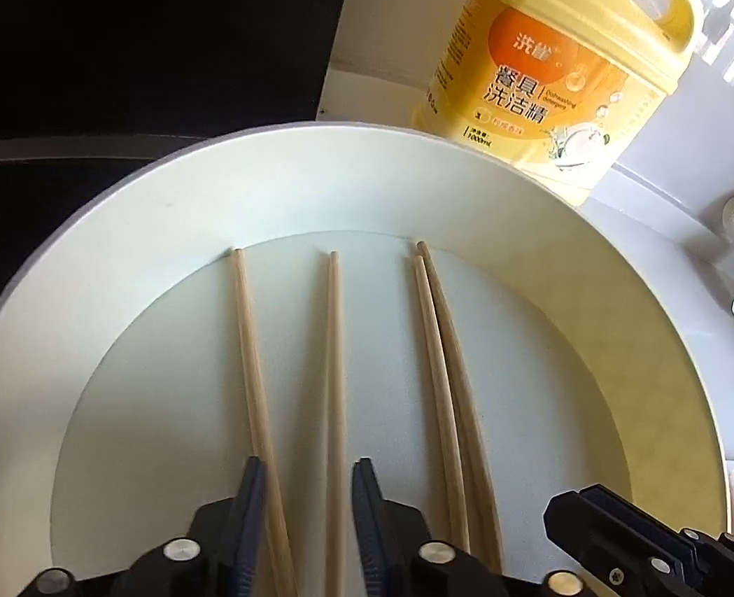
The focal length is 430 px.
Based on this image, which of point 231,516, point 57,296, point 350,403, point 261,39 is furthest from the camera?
point 261,39

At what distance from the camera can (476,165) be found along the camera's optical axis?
0.596 feet

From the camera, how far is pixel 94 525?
106mm

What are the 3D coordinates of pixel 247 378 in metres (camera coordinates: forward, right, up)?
(0.151, -0.044, -0.029)

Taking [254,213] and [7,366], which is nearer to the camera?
[7,366]

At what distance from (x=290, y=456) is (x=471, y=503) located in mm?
73

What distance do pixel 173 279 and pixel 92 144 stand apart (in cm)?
15.0

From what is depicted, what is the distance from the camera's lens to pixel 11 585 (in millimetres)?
67

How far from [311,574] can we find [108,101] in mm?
270

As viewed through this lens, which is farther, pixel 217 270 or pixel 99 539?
pixel 217 270

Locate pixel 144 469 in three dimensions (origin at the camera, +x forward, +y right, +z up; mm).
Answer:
(123, -75, -57)

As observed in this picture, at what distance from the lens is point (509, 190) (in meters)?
0.187

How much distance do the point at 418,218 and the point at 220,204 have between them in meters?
0.092

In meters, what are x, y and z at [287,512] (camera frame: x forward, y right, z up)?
(0.131, -0.026, -0.072)

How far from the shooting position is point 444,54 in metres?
0.224

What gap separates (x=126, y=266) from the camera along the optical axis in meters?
0.134

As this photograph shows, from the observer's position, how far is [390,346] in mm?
178

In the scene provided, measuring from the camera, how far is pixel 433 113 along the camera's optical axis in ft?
0.801

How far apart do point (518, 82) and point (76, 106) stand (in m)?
0.257

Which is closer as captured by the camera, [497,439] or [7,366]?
[7,366]

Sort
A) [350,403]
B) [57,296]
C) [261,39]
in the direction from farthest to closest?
[261,39] > [350,403] > [57,296]

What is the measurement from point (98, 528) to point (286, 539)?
6.6 cm

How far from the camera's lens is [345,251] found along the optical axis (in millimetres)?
197
